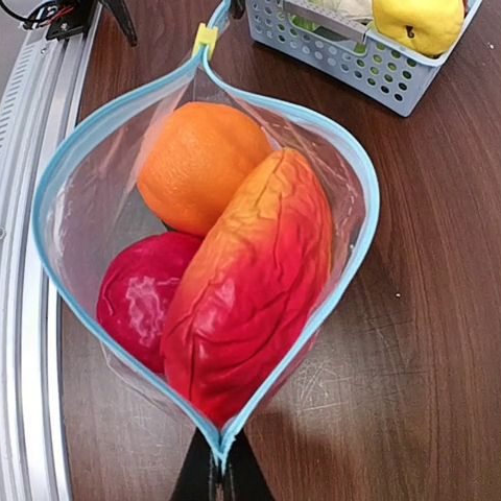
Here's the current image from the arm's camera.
Using the wrist camera's axes, express the position of the long red-orange fruit at (x=253, y=282) relative to the yellow fruit at (x=427, y=26) as left/right, up/down and forward/back distances. Report lengths in m. -> left: 0.14 / down: 0.17 / back: 0.09
Is the long red-orange fruit at (x=253, y=282) less than 0.03 m in width? -> nope
